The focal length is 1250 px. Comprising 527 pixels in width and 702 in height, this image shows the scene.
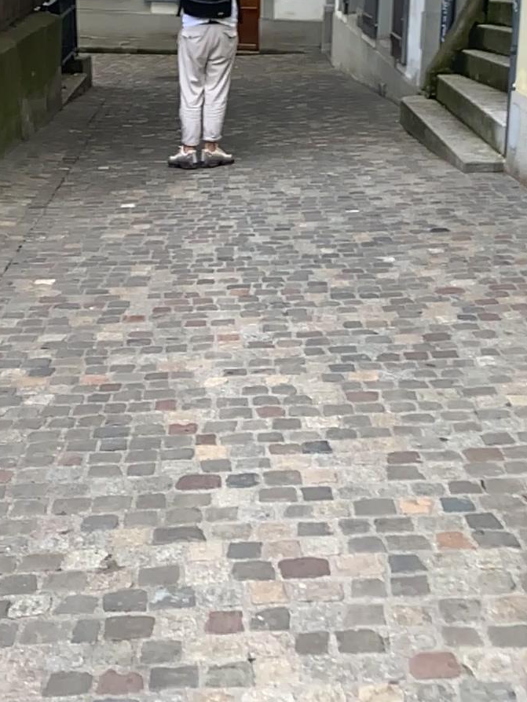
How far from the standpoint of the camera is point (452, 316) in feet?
15.5

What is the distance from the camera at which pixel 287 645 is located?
2.58 meters

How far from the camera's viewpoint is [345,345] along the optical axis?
4.46 m

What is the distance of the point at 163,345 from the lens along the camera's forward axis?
180 inches

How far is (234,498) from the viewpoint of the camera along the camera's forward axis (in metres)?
3.28

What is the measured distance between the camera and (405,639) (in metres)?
2.59

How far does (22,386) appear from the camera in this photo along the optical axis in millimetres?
4166

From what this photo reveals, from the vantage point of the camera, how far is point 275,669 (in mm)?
2498
